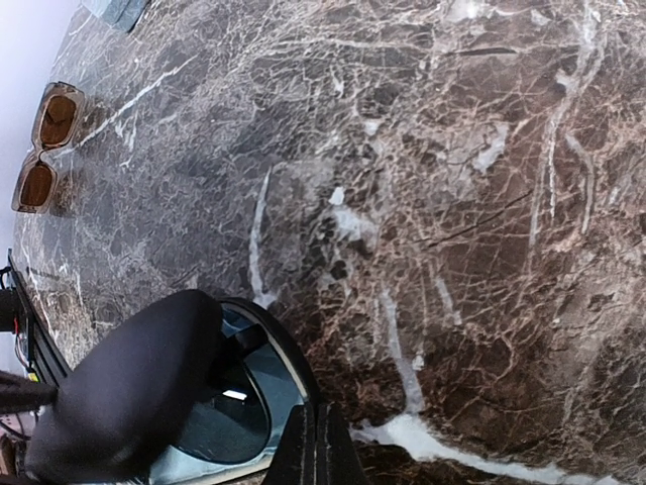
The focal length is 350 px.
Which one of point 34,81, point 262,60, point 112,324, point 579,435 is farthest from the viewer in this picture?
point 34,81

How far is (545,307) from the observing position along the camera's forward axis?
72 millimetres

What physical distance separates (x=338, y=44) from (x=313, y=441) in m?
0.126

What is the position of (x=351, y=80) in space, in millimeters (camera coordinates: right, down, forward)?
(13, -55, 108)

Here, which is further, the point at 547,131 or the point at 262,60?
the point at 262,60

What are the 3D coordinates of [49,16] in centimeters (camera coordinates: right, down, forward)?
(-51.4, -44.2, 43.7)

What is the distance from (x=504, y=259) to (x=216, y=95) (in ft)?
0.448

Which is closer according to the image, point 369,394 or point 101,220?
point 369,394

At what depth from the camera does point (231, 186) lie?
0.135 metres

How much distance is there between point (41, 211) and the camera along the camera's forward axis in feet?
0.983

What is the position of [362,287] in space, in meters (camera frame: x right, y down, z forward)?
(0.014, 0.013, 0.101)

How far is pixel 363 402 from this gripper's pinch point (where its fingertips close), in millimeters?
16

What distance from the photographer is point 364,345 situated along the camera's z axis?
0.322ft

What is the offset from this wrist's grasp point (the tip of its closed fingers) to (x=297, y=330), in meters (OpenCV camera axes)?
(-0.006, -0.023, 0.018)

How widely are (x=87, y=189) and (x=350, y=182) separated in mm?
228

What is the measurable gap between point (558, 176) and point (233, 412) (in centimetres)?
11.7

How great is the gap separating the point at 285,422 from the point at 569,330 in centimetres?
8.2

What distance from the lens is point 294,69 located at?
0.122 meters

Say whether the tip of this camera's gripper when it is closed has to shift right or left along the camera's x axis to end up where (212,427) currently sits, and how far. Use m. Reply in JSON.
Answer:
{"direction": "left", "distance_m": 0.035}

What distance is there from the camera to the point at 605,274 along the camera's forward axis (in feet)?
0.210

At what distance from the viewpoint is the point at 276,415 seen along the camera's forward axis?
94mm

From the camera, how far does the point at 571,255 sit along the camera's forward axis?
69 mm

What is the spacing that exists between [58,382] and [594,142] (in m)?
0.416

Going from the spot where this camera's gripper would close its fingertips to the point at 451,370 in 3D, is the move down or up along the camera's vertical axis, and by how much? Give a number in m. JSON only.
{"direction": "up", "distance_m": 0.018}

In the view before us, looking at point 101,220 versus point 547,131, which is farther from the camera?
point 101,220

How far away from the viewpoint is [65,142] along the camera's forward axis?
0.275 meters

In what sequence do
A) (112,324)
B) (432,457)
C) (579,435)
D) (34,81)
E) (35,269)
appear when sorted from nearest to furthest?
(579,435), (432,457), (112,324), (35,269), (34,81)
